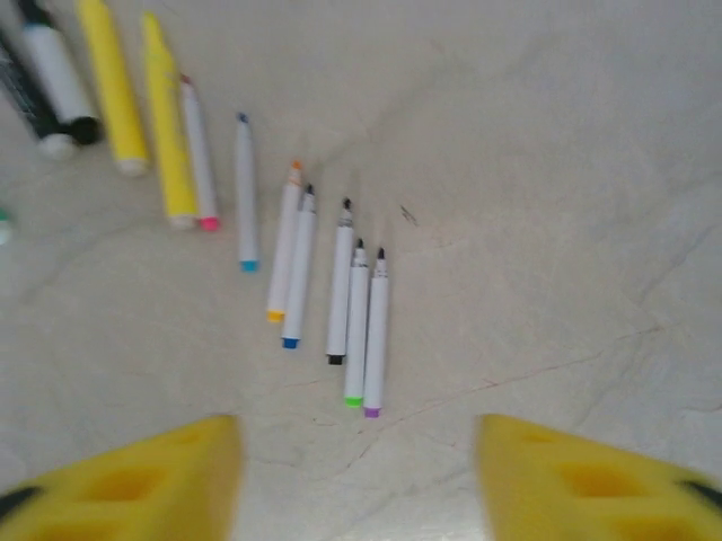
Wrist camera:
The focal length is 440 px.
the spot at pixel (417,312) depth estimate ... 24.0 cm
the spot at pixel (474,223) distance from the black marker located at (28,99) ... 24.5 cm
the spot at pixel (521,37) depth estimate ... 25.3 cm
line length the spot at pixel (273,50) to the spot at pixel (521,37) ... 14.3 cm
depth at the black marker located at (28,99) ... 22.9 cm
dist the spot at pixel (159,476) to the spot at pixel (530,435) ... 6.3 cm
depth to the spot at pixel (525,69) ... 25.2 cm
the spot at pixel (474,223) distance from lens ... 24.4 cm
